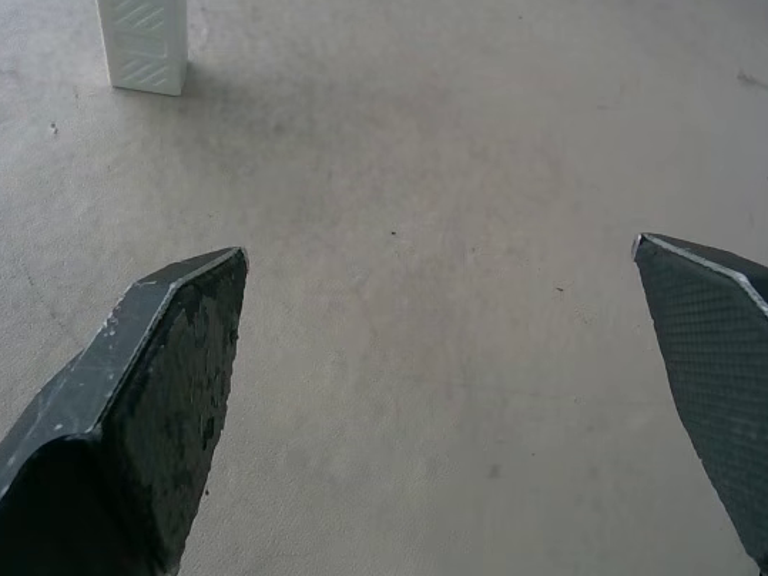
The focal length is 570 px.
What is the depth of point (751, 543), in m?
0.068
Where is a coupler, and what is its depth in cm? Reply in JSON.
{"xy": [143, 17], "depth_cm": 14.9}
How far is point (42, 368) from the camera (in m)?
0.125
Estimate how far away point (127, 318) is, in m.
0.069
